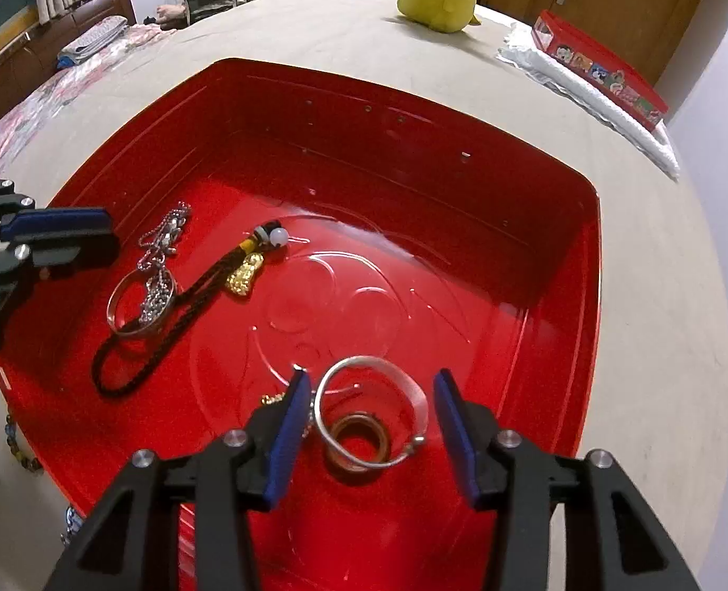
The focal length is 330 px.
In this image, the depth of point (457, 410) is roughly 9 centimetres.
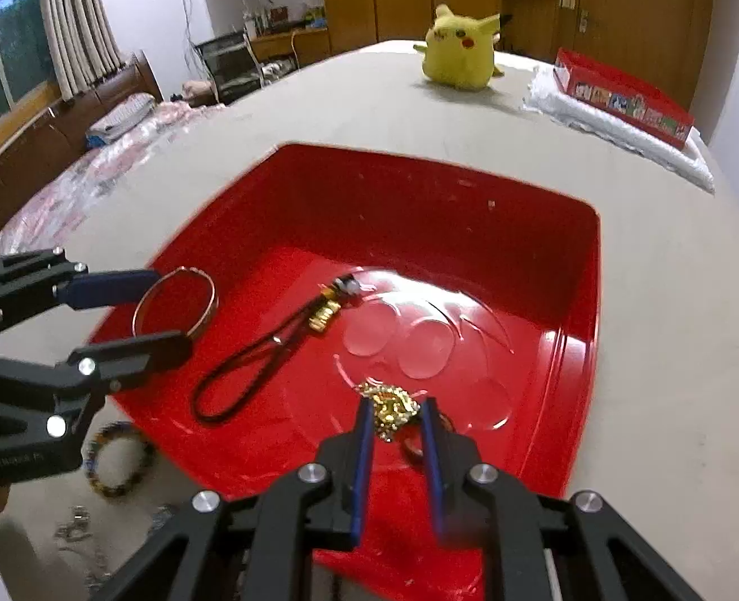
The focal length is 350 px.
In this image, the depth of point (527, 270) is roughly 23 centimetres.
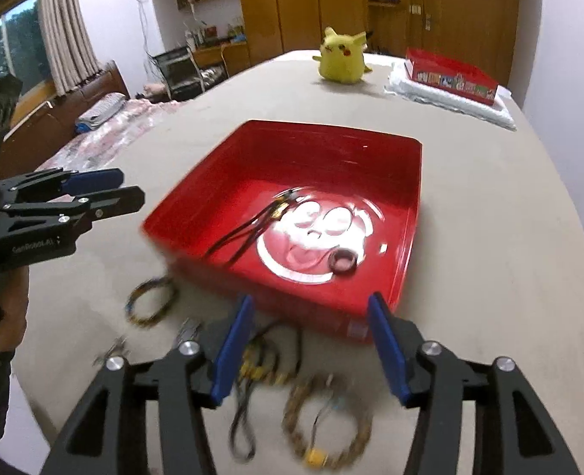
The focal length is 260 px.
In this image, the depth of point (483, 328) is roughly 19 centimetres.
